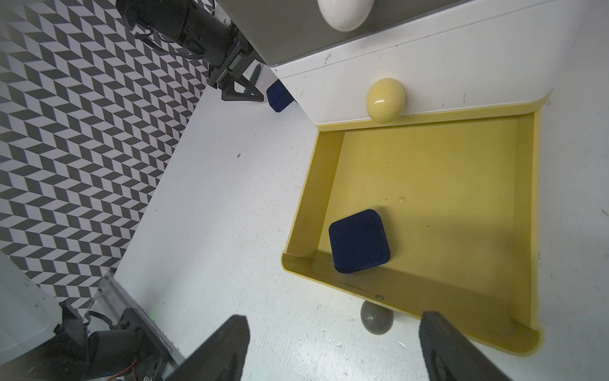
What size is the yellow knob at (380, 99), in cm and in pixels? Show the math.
Physical size: about 2.7 cm
Edges: (366, 97), (404, 103)
Apparent size = sqrt((404 - 366)^2 + (103 - 97)^2) = 38 px
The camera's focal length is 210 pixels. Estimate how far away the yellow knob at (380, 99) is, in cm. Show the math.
Depth = focal length * physical size / apparent size = 210 * 2.7 / 38 = 14.9 cm
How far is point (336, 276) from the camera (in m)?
0.235
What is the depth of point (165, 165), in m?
0.617
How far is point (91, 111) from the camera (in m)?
0.492
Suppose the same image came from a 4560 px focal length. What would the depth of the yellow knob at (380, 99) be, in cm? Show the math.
Depth = focal length * physical size / apparent size = 4560 * 2.7 / 38 = 324.0 cm
